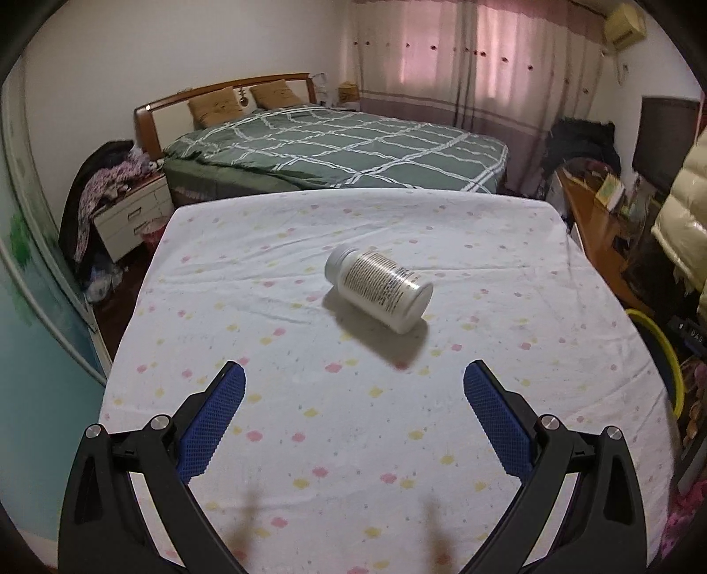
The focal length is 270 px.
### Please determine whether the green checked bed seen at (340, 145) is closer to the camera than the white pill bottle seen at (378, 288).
nope

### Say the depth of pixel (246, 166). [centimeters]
about 109.2 centimeters

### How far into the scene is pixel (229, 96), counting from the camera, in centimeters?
about 167.4 centimeters

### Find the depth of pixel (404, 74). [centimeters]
about 234.1 centimeters

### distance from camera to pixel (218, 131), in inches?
about 59.6 inches

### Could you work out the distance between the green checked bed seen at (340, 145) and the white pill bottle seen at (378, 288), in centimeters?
about 132.9 centimeters

